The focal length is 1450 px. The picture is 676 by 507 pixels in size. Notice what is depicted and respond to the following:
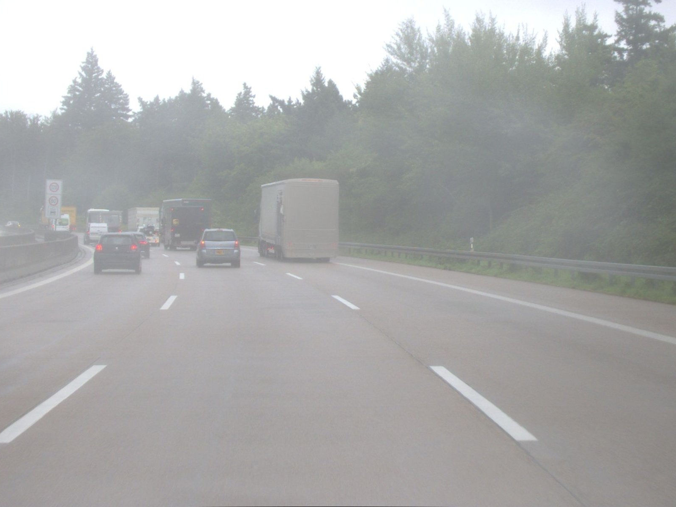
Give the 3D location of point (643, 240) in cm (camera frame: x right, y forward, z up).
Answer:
(1006, 4782, 44)

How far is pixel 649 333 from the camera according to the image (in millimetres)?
21622

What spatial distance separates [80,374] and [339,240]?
173 ft

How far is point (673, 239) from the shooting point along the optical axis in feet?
149

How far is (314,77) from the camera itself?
6728 cm

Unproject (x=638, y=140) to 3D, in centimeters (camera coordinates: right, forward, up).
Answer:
(1106, 5343, 414)

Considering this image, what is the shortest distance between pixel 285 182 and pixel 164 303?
128 ft

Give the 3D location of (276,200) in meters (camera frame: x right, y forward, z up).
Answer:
(-2.88, 67.69, 2.45)

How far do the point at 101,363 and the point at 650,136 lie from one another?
1624 inches

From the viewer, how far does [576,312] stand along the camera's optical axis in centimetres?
2681

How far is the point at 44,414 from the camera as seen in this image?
11.9 m

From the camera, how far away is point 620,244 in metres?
49.9

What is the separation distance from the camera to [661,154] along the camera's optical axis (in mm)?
49116

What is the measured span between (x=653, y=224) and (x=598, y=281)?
24.4ft

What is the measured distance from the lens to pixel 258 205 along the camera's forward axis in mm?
67642

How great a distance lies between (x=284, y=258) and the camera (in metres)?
67.6
